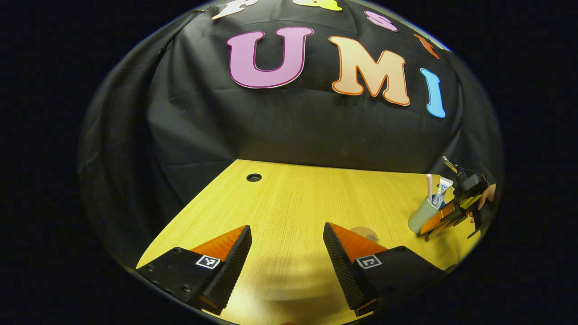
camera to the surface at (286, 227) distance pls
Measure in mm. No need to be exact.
Around 273 millimetres
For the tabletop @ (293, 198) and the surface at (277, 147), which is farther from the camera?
The surface at (277, 147)
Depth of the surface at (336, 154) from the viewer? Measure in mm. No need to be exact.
Around 536 millimetres
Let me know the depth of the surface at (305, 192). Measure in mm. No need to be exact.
Around 393 millimetres
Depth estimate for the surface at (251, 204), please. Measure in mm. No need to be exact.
Around 335 millimetres
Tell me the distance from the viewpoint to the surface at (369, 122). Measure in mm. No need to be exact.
Around 455 millimetres
